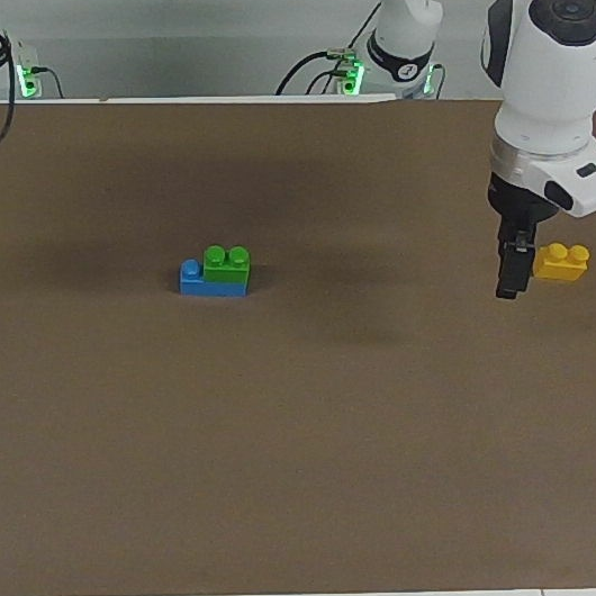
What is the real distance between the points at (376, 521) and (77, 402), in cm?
40.3
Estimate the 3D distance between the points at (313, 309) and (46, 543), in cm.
46.8
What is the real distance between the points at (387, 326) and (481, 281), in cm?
16.7
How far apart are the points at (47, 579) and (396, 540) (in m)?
0.410
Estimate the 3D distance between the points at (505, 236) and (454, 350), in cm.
25.7
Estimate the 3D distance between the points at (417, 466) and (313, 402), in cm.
15.0
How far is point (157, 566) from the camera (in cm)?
79.8
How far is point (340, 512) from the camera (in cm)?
83.9
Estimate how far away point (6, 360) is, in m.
0.946
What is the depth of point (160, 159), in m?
1.164
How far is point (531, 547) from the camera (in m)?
0.816
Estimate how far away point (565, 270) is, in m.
1.025
